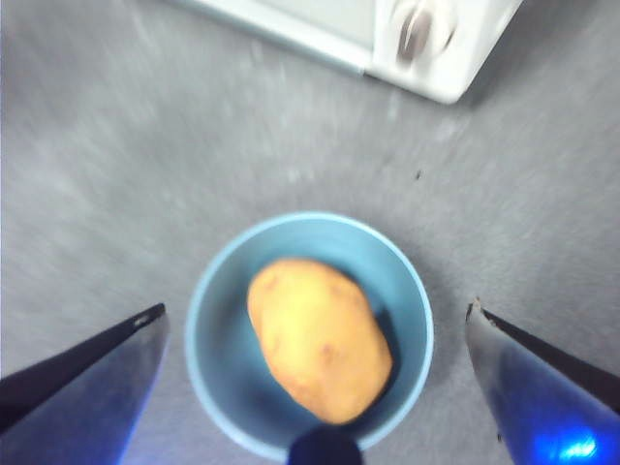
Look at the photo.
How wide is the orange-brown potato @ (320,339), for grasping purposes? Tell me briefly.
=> Just about 60 mm.
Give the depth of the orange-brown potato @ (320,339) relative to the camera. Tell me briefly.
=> 214 mm.
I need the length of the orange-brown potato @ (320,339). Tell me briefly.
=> It comes to about 91 mm.
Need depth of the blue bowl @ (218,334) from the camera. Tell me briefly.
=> Maybe 237 mm.
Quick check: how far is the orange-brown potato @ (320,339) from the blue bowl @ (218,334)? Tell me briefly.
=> Somewhere around 60 mm.
